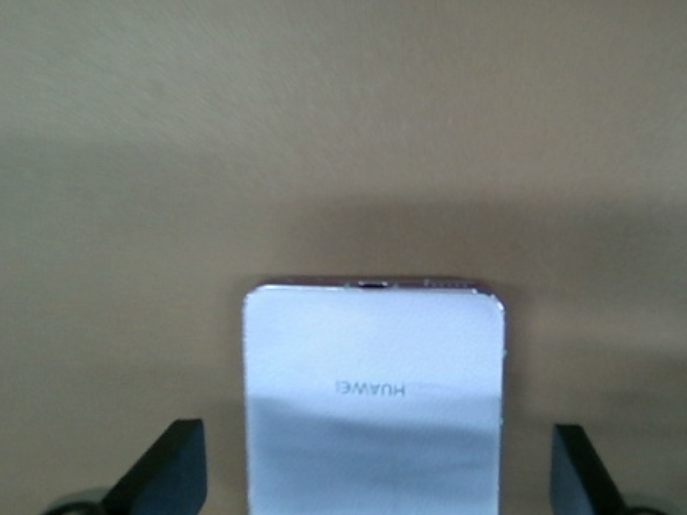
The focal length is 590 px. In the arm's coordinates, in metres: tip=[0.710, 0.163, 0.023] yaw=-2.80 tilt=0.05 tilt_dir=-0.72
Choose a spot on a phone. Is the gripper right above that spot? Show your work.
Phone: at (374, 374)
Where the gripper would land: (386, 429)
Offset right in the picture ≈ -0.004 m
Offset up in the picture ≈ 0.016 m
Picture right, in the arm's axes = (cos(yaw), sin(yaw)) = (cos(-2.80), sin(-2.80)) = (-0.942, -0.335)
Picture up, in the arm's axes = (-sin(yaw), cos(yaw)) = (0.335, -0.942)
Move = offset right × picture right + offset up × picture up = -0.004 × (-0.942, -0.335) + 0.016 × (0.335, -0.942) = (0.009, -0.014) m
Target = tip + move = (0.710, 0.163) + (0.009, -0.014) = (0.719, 0.149) m
Distance to move = √(0.009² + (-0.014)²) = 0.017 m
Lined up (within 0.02 m)? 0.017 < 0.02, so yes
